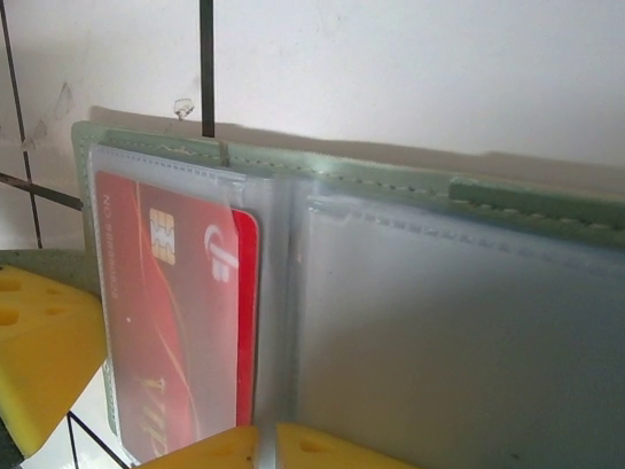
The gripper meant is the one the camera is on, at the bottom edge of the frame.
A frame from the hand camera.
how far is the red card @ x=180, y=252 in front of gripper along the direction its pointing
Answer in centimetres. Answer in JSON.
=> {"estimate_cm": 2}
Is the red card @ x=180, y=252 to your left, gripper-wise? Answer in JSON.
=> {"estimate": true}
